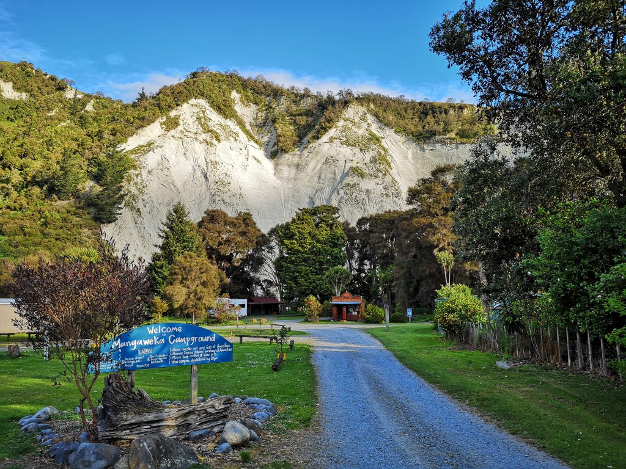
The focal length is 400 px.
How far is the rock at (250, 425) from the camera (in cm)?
747.3
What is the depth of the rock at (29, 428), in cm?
753.1
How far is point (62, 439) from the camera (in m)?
6.695
